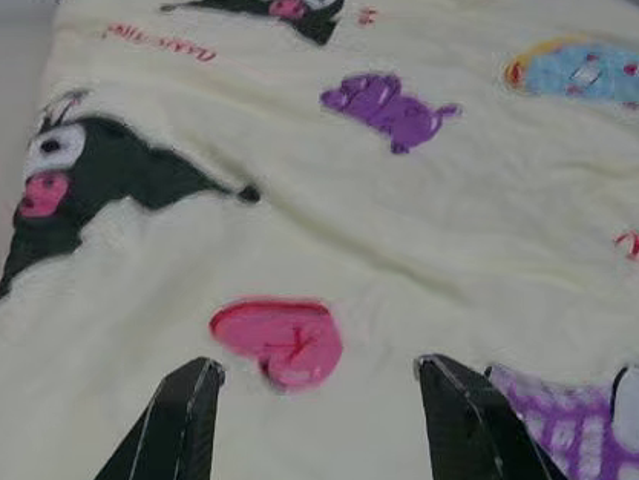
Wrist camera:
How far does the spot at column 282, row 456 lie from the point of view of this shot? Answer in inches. approximately 10.6 inches
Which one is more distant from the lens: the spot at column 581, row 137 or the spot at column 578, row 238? the spot at column 581, row 137
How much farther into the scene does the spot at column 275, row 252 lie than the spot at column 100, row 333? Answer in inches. approximately 3.0 inches
